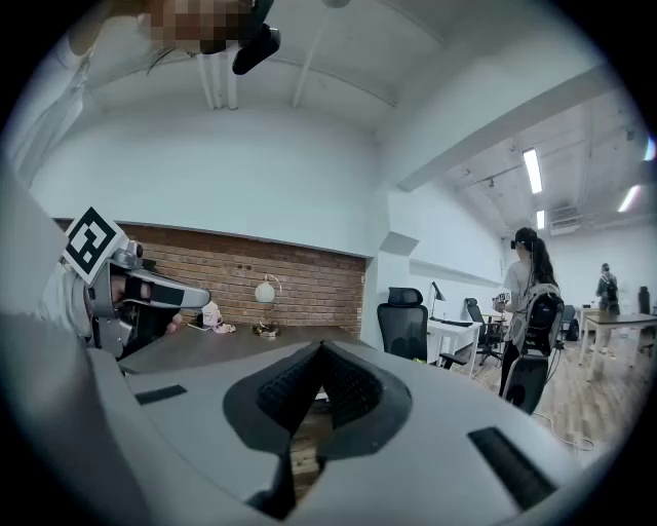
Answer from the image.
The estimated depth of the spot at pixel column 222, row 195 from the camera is 97.2 cm.
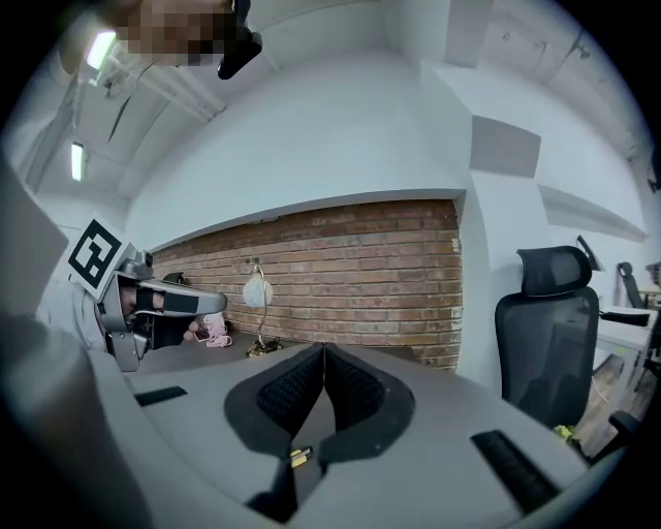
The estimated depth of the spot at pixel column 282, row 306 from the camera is 79.7 cm.
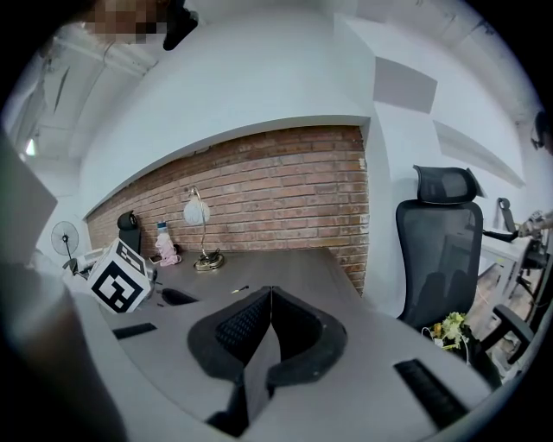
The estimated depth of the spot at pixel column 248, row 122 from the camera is 52.9 cm.
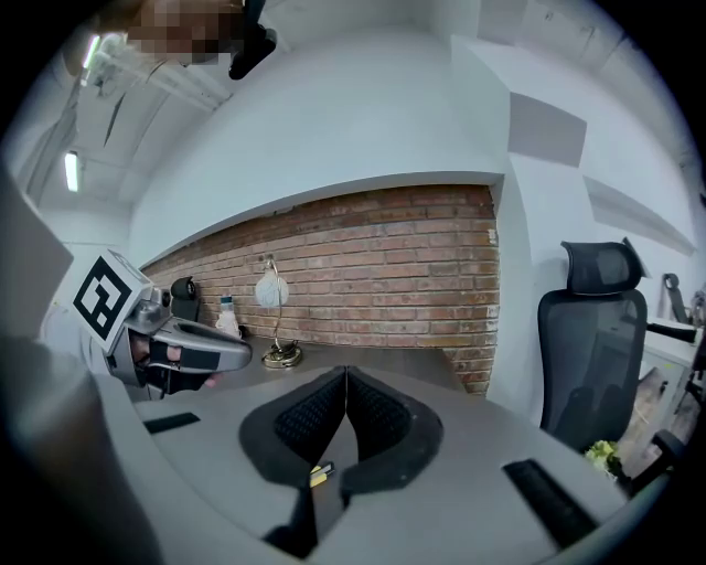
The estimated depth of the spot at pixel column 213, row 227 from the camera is 82.1 cm.
